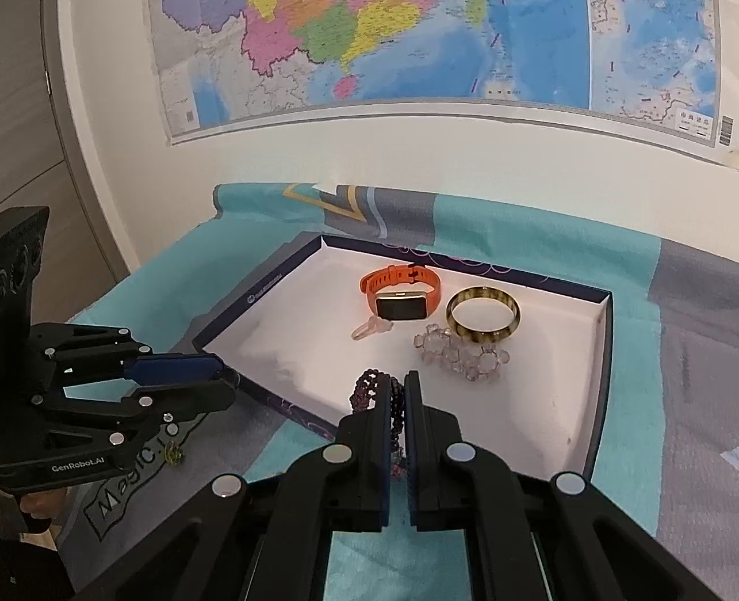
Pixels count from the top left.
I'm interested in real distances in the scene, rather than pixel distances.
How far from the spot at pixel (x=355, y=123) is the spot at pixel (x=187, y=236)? 339 mm
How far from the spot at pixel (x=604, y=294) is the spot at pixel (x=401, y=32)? 327 mm
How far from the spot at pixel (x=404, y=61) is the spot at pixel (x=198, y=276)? 358 mm
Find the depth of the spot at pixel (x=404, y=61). 316 mm
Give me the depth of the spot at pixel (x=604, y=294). 239 mm
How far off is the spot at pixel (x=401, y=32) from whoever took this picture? 294 mm
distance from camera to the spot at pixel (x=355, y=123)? 397 mm
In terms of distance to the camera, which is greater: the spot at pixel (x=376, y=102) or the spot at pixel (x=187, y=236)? the spot at pixel (x=187, y=236)
